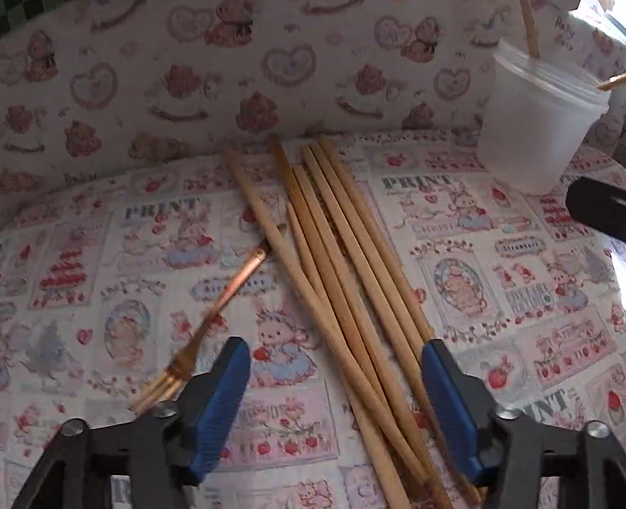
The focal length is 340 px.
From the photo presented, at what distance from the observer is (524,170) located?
21.1 centimetres

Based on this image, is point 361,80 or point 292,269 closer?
point 292,269

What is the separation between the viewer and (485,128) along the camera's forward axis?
0.757 ft

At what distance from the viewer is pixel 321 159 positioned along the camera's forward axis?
0.227 m

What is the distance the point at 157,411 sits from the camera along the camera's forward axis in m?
0.072

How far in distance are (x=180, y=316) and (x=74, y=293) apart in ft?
0.247

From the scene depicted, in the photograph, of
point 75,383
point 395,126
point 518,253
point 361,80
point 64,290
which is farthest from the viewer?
point 395,126

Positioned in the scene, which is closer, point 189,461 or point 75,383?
point 189,461

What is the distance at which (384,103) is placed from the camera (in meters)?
0.237

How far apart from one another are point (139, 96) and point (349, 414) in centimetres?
22.3

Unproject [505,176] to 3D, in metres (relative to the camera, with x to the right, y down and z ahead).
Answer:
(0.149, -0.061, 0.225)

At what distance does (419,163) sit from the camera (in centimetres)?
23.8

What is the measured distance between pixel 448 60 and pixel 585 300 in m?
0.199

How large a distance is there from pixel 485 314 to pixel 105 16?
0.278m

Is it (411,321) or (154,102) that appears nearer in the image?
(411,321)

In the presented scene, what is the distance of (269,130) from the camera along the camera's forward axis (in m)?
0.237

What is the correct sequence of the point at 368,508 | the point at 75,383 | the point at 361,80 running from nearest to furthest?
the point at 368,508
the point at 75,383
the point at 361,80

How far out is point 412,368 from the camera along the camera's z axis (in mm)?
137

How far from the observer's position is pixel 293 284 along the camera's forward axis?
16.4 centimetres

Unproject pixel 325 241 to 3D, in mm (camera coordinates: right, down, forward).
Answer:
(6, -7, 181)

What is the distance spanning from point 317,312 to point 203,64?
0.168m

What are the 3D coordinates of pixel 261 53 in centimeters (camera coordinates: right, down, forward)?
(-3.5, -12.8, 18.7)

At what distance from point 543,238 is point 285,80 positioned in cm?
20.8
